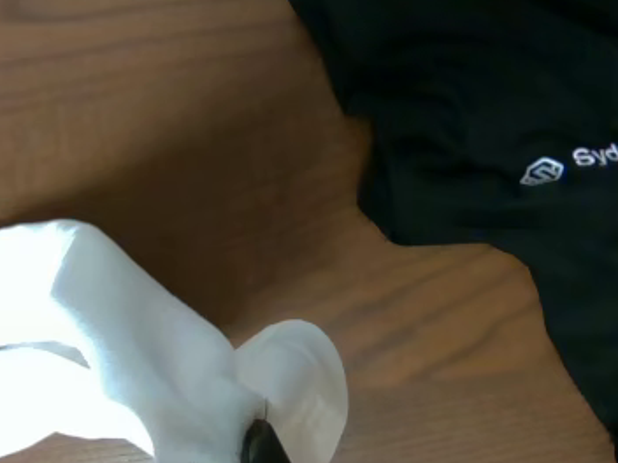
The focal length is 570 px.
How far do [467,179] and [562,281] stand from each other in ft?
0.231

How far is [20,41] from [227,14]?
0.426 ft

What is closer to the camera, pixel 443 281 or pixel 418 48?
pixel 418 48

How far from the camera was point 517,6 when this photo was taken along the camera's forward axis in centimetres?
28.7

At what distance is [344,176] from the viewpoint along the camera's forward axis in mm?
319

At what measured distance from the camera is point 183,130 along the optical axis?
12.84 inches

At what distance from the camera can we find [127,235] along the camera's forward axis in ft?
1.059

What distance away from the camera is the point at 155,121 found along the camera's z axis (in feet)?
1.073

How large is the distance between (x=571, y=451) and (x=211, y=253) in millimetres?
215

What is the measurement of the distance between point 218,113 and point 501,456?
240mm

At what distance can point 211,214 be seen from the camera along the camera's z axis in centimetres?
32.2

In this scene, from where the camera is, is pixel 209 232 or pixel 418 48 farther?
pixel 209 232

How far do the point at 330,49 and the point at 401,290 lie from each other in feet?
0.439

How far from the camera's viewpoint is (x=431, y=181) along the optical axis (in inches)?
11.45

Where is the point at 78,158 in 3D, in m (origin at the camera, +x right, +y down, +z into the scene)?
(-0.138, -0.044, 0.328)

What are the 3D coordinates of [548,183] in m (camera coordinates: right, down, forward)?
(0.112, -0.022, 0.285)

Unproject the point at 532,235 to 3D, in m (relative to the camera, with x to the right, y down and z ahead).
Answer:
(0.108, 0.003, 0.293)

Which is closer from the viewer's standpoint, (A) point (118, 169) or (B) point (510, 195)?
(B) point (510, 195)

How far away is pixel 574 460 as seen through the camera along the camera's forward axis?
11.92 inches

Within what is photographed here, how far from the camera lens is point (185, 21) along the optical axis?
331 mm

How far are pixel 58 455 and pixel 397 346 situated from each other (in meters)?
0.207
